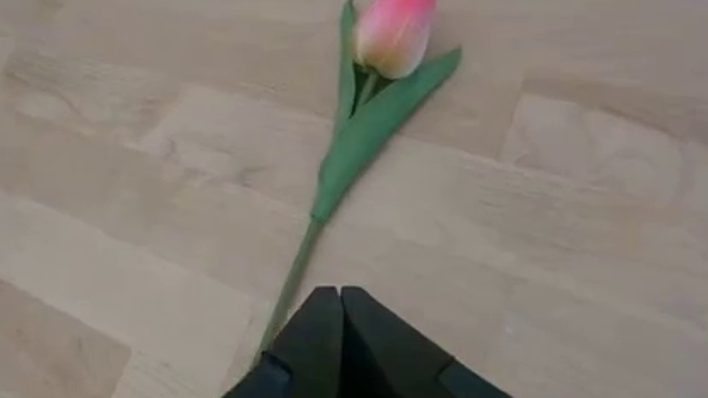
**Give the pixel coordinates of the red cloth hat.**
no red cloth hat visible

**Can the camera see the pink tulip right now?**
yes

